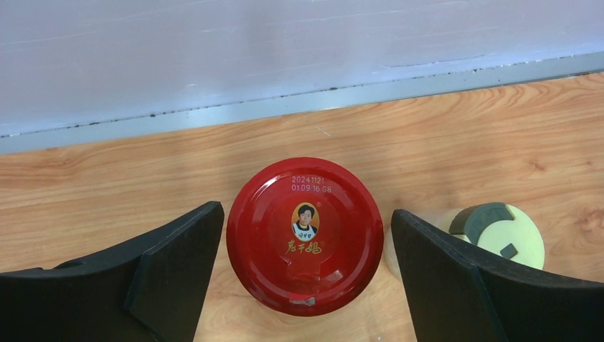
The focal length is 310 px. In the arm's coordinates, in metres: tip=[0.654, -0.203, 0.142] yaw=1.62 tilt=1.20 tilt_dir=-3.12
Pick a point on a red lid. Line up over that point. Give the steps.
Red lid: pixel (305, 236)
Spot straight below the gripper: (306, 212)
Offset right in the image: about -0.002 m
Offset up in the image: about -0.014 m
Image right, in the arm's axes = (cos(yaw), sin(yaw)) = (cos(1.62), sin(1.62)) = (-0.049, 0.999)
Image up, in the arm's axes = (-sin(yaw), cos(yaw)) = (-0.999, -0.049)
Move = offset right * image right + offset up * image up = -0.002 * (-0.049, 0.999) + (-0.014) * (-0.999, -0.049) = (0.014, -0.001) m
New position = tip + move = (0.654, -0.203) + (0.014, -0.001) = (0.668, -0.204) m
Length of the move = sqrt(0.014^2 + (-0.001)^2) = 0.014 m
Already lined up (within 0.02 m)? 0.014 < 0.02, so yes
